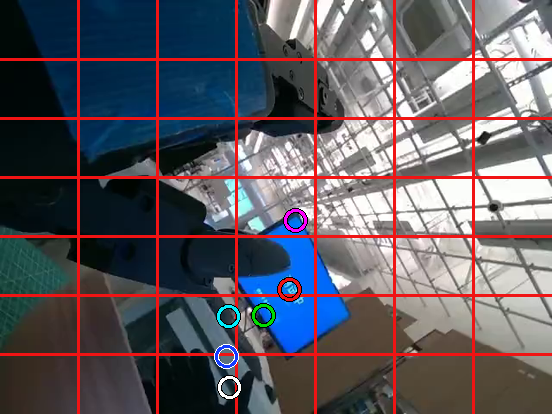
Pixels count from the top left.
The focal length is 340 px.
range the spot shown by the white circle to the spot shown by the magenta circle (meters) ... 0.62
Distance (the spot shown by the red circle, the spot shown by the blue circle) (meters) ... 0.35
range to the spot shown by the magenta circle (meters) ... 1.31
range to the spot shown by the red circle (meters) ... 1.33
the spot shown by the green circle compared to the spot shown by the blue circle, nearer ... spot shown by the blue circle
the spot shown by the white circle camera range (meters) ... 1.11
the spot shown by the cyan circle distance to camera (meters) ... 1.26
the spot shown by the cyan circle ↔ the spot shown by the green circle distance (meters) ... 0.14
